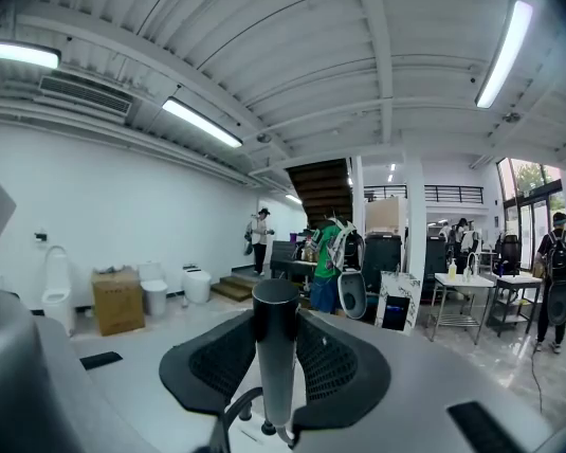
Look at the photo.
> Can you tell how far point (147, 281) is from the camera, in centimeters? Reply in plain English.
Close to 192 centimetres.
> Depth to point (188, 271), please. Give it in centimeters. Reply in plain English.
About 266 centimetres.
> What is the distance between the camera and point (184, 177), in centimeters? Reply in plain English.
That's 276 centimetres.
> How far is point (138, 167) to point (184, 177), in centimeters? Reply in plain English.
Somewhere around 90 centimetres.
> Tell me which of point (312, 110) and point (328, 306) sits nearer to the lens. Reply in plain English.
Point (328, 306) is closer to the camera.
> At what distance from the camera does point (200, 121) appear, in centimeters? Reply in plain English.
Roughly 157 centimetres.
